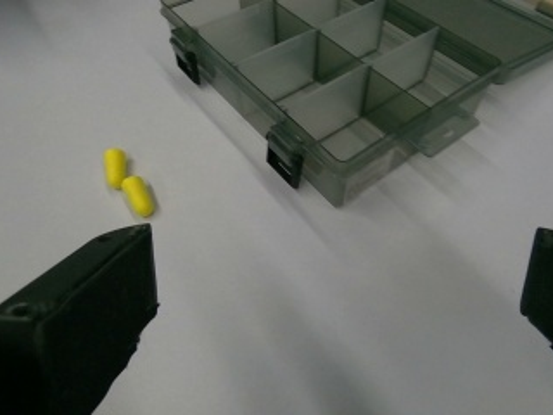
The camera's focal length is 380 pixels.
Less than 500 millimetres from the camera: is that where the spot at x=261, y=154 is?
yep

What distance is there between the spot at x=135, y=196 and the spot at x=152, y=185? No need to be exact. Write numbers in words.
nineteen millimetres

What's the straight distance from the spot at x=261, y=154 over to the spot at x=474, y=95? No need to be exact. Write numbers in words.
one hundred thirty-one millimetres

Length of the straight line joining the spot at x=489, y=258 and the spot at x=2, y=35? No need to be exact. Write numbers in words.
four hundred seven millimetres

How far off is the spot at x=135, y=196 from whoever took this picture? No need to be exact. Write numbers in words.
two hundred thirteen millimetres

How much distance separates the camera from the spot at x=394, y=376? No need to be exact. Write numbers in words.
one hundred sixty-one millimetres

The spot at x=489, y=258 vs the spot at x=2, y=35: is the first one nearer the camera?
yep

